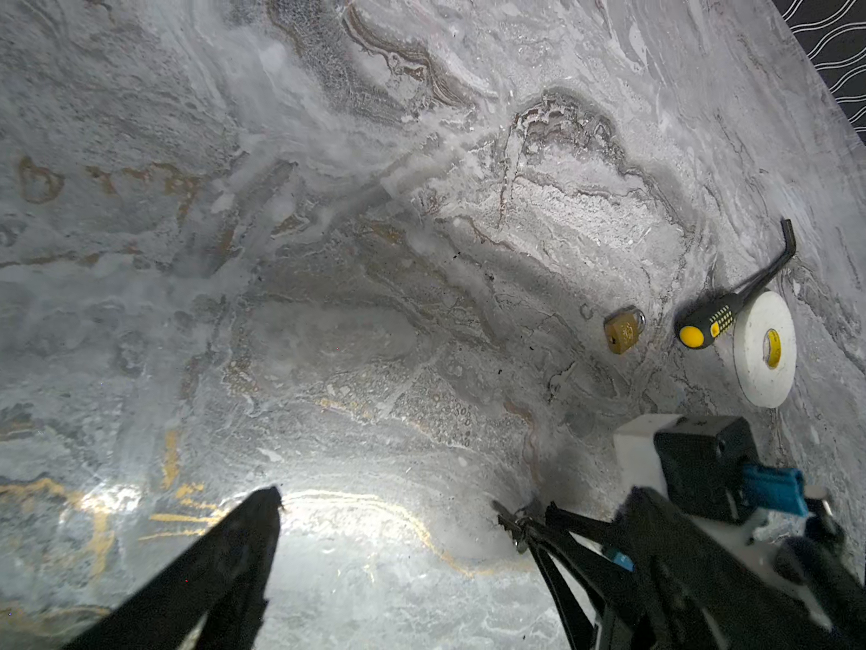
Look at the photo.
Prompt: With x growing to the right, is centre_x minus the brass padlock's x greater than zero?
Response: No

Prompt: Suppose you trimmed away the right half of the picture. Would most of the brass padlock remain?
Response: No

